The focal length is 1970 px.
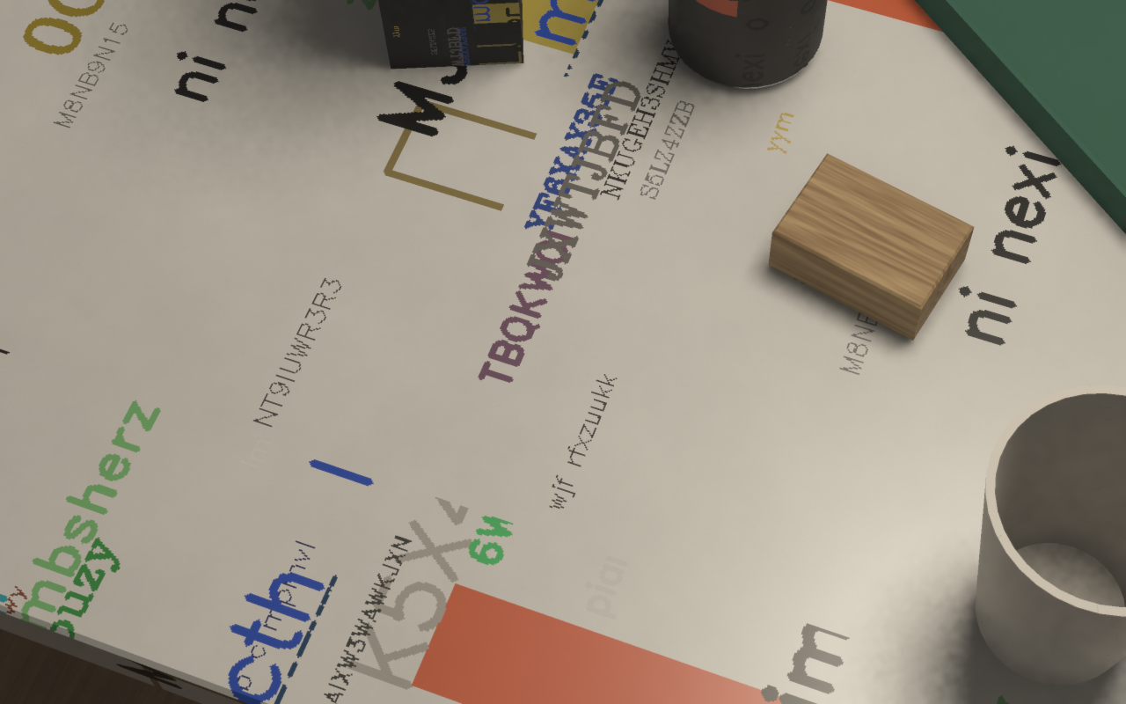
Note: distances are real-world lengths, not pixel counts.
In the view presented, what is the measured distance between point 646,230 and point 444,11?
0.402 ft

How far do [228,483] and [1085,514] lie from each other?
31.9 cm

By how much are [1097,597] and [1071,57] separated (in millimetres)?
243

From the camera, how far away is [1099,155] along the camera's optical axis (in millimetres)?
807

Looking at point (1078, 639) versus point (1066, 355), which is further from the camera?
point (1066, 355)

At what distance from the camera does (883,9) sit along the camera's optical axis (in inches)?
33.45

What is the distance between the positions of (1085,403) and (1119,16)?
0.841 ft

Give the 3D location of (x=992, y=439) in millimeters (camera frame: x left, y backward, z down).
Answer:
(-164, -752, 33)

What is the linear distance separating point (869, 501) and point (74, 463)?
0.999 ft

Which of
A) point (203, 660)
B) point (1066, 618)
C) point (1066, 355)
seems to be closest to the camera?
point (1066, 618)

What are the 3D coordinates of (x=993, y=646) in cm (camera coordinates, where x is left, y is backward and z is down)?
(-15.4, -70.6, 10.5)

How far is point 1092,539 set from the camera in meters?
0.717

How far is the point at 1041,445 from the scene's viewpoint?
0.666m

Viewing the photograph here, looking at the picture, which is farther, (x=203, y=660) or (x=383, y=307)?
(x=383, y=307)

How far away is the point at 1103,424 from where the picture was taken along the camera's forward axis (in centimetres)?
66.1

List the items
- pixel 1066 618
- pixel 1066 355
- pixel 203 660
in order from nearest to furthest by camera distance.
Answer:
pixel 1066 618
pixel 203 660
pixel 1066 355

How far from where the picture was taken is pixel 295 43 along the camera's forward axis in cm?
85.1

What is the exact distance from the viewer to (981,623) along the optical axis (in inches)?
27.88

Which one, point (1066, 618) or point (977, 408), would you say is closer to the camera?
point (1066, 618)

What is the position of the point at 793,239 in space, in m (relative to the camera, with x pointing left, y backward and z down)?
(-0.089, -0.766, -0.044)

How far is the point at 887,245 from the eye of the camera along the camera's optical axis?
0.763 metres

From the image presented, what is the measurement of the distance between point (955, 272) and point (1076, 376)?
0.062 meters

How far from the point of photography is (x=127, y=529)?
0.746m
